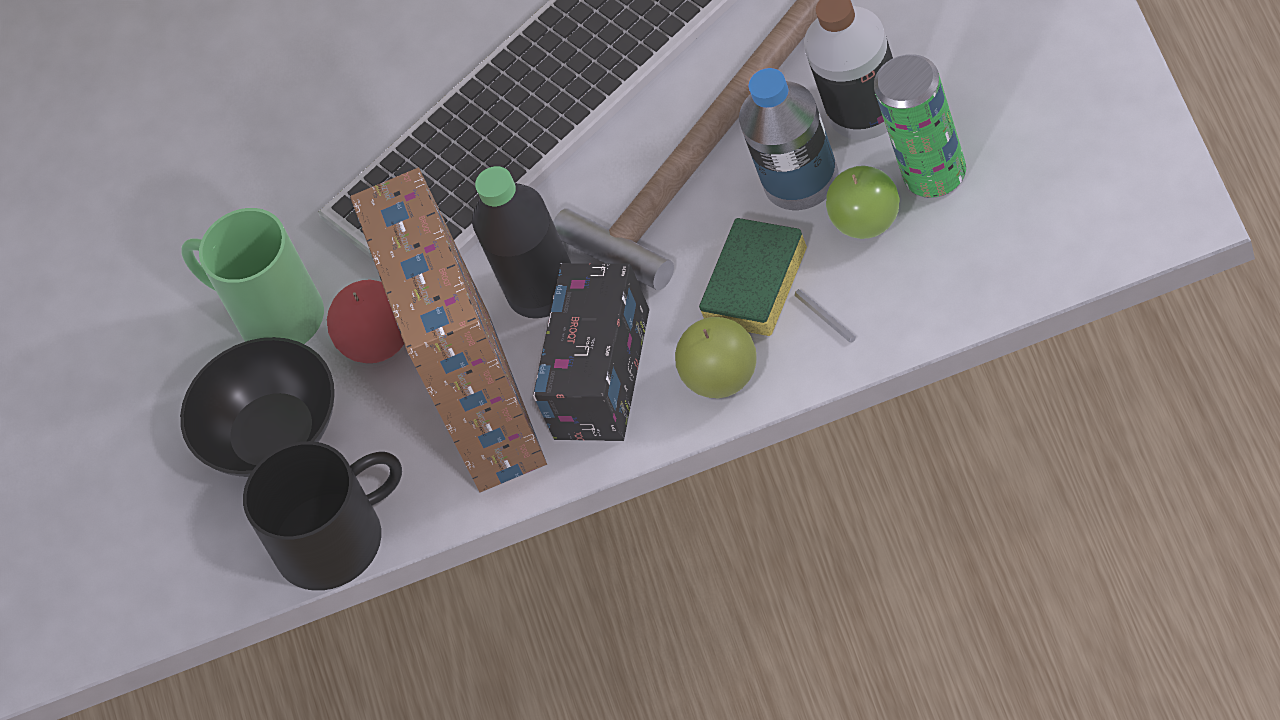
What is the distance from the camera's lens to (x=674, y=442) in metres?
3.53

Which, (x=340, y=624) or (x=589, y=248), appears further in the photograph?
(x=340, y=624)

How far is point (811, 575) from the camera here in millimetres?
4339

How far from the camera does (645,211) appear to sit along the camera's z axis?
11.928 feet

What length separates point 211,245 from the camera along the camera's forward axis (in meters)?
3.63

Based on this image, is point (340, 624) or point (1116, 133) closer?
point (1116, 133)

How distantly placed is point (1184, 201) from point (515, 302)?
553 millimetres

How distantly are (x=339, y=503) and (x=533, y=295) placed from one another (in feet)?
0.77

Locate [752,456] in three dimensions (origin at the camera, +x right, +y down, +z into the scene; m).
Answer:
(0.113, 0.097, 4.432)

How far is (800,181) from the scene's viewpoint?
3.60 metres

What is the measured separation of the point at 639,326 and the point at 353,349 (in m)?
0.24

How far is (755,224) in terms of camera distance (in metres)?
3.60

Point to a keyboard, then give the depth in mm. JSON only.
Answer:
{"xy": [531, 102], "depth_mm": 3734}

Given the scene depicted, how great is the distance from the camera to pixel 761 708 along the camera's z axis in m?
4.27

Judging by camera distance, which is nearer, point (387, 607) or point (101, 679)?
point (101, 679)

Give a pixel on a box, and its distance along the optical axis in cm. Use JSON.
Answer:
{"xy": [447, 330], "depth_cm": 337.8}

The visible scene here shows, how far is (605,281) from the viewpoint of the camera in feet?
11.64

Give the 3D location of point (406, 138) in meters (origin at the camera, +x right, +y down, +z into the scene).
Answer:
(-0.199, -0.189, 3.745)

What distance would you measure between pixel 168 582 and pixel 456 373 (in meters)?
0.33
